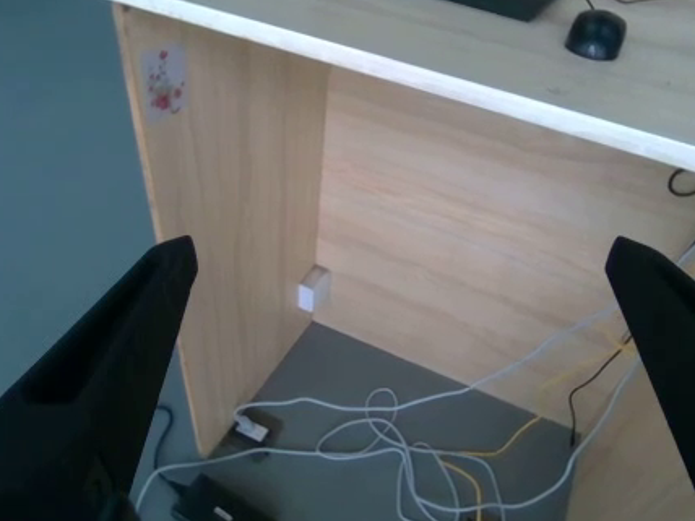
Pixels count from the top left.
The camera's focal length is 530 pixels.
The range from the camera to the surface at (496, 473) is 1.245 m.
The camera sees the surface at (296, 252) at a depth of 1.203 m.
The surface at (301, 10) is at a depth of 0.426 m.
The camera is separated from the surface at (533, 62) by 0.413 m.
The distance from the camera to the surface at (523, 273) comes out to 1.154 m.
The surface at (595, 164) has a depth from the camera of 0.960 m.
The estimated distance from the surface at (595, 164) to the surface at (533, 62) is 0.631 m.
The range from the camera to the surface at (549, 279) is 1.139 m.
